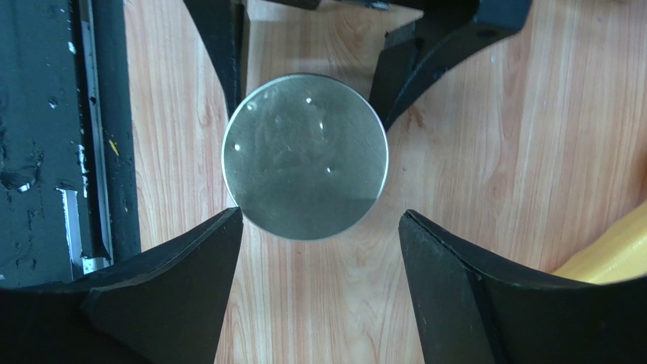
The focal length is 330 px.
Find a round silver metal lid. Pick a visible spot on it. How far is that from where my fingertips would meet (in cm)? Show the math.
Where the fingertips would meet: pixel (317, 218), depth: about 14.9 cm
Round silver metal lid: pixel (306, 147), depth: about 15.6 cm
Forward = object depth - fingertip depth = 15.6 - 14.9 = 0.7 cm
Right of the fingertips: about -0.5 cm
Down from the fingertips: about -3.3 cm
Distance = sqrt(forward^2 + right^2 + down^2) = sqrt(0.7^2 + (-0.5)^2 + (-3.3)^2) = 3.4 cm
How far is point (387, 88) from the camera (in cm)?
18.5
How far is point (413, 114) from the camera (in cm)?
22.0
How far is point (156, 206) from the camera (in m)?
0.247
